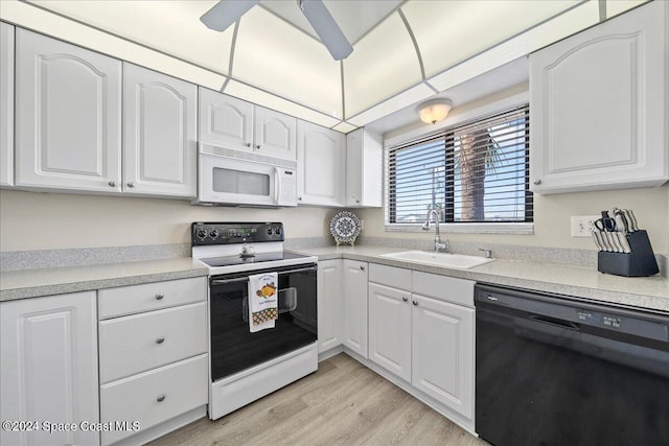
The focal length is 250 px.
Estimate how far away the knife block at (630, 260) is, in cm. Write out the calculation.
Endpoints: (597, 262), (657, 262)
Physical span: about 27.7 cm
Apparent span = 657 - 597 = 60 px
Depth = focal length * physical span / apparent span = 250 * 27.7 / 60 = 115.4 cm
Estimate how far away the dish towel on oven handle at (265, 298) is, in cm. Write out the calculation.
Endpoints: (262, 273), (262, 330)
Physical span: about 37.4 cm
Apparent span = 330 - 273 = 57 px
Depth = focal length * physical span / apparent span = 250 * 37.4 / 57 = 164.0 cm
